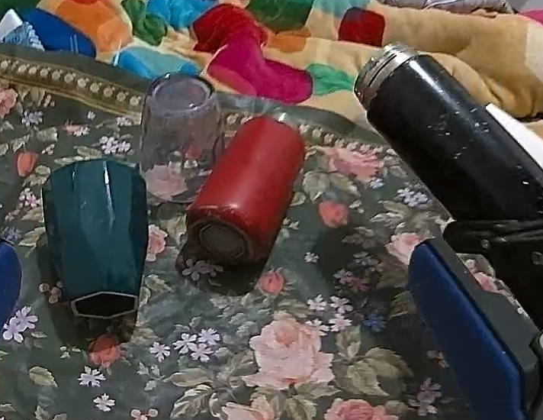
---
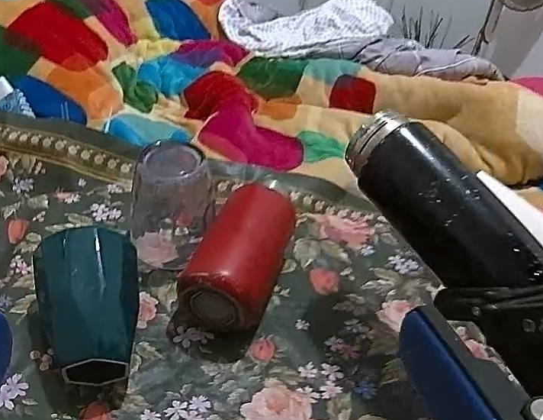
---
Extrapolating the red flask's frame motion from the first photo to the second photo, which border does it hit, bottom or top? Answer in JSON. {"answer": "bottom"}
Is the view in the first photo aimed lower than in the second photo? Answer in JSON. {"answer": "yes"}
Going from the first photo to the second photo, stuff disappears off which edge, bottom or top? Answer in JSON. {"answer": "bottom"}
